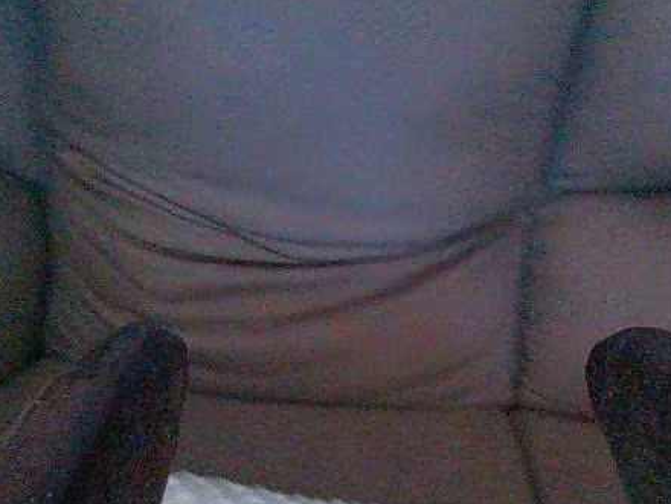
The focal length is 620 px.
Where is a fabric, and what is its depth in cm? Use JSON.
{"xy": [299, 136], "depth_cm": 54.1}
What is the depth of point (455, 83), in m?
0.533
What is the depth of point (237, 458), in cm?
53.6
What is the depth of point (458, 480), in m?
0.551
